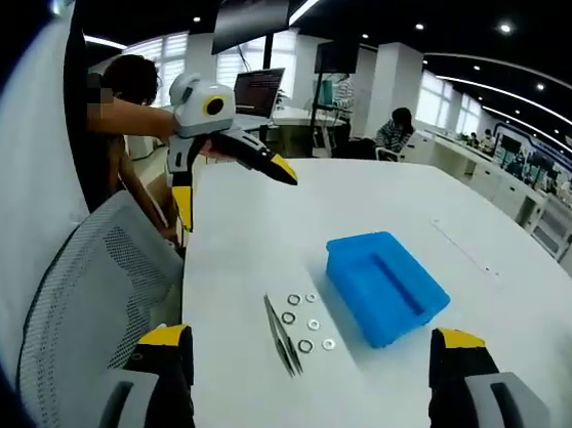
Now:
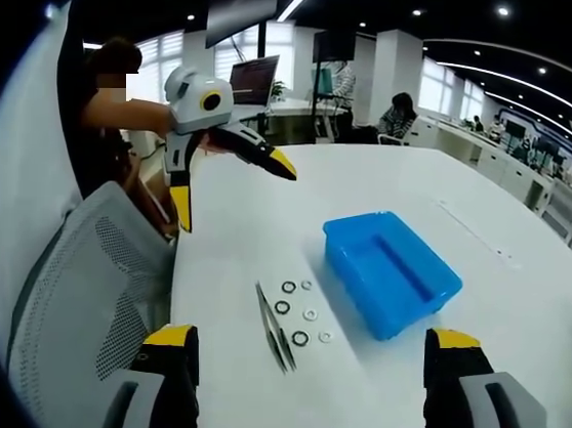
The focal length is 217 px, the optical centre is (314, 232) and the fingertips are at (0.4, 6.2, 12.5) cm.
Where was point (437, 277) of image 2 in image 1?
[427, 293]
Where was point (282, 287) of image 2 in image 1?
[288, 299]
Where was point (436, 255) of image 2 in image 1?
[427, 273]
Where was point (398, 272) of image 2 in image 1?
[392, 288]
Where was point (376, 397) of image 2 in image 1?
[373, 399]
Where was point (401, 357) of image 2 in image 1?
[395, 364]
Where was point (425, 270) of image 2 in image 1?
[417, 287]
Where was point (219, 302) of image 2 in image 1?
[229, 312]
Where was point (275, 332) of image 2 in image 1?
[283, 340]
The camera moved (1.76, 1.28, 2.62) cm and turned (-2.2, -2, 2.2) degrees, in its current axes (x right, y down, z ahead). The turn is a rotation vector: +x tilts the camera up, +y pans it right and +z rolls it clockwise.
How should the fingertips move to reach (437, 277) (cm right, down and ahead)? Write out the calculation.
Match in image 1: (427, 293)
Lens distortion: too large to triangulate
Depth by eye ≈ 24.9 cm
Right of the camera ≈ 16.1 cm
Down from the camera ≈ 6.0 cm
From the fingertips = (right, down, depth) - fingertips = (16.1, 6.0, 24.9) - (0.4, 6.2, 12.5) = (15.7, -0.2, 12.4) cm
Is that point where the fingertips would close? no
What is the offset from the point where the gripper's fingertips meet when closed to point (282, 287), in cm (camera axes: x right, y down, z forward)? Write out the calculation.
Match in image 1: (288, 299)
Lens distortion: small
With the camera's turn undone = (288, 299) rotated by (2.2, 2, -2.2) degrees = (298, 291)
Parallax in x = 298 - 282 = 16 px
Pixels from centre = 298 - 314 = -16 px
Depth = (focal length * move right - pixels from centre * move ahead) / parallax = (217 * 1.76 - (-16) * 2.62) / 16 = (381.92 - (-41.92)) / 16 = 423.84 / 16 = 26.5 cm
Right of the camera ≈ -4.1 cm
Down from the camera ≈ 6.8 cm
From the fingertips = (right, down, depth) - fingertips = (-4.1, 6.8, 26.5) - (0.4, 6.2, 12.5) = (-4.5, 0.6, 14.0) cm
Is that point where the fingertips would close? no
